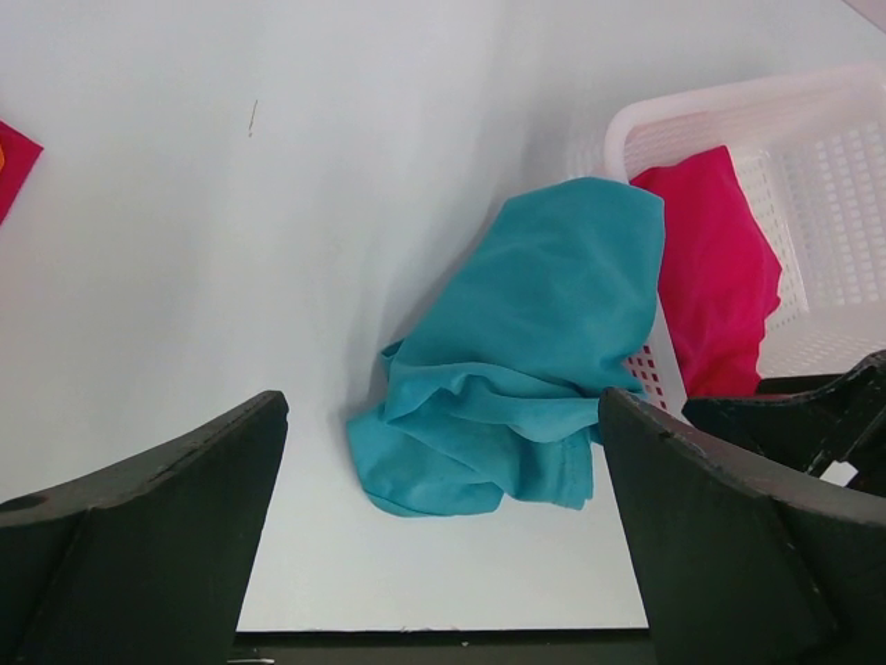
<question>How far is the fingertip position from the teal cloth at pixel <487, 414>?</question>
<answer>Around 15.8 cm, I'd say.</answer>
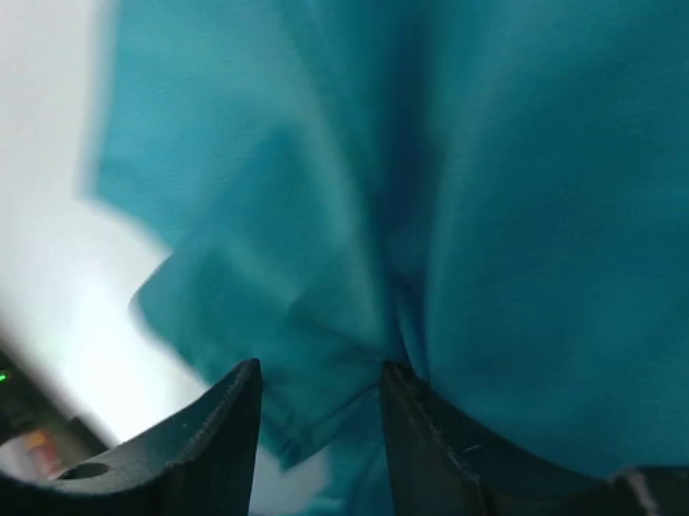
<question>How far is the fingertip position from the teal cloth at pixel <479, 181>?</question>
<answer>Around 6.8 cm, I'd say.</answer>
